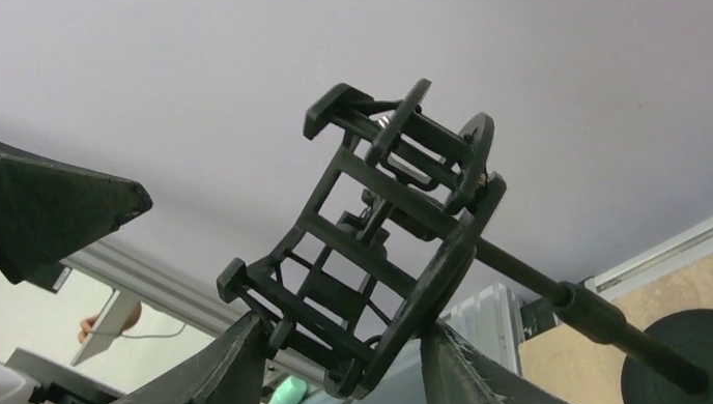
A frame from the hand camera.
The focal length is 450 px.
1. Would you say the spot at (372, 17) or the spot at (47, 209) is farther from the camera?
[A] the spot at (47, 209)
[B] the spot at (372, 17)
B
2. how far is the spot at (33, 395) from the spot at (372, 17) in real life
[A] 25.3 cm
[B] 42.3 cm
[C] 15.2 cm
B
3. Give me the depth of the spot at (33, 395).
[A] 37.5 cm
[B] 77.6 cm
A
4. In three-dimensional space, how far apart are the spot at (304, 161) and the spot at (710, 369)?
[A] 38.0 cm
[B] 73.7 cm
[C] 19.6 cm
A
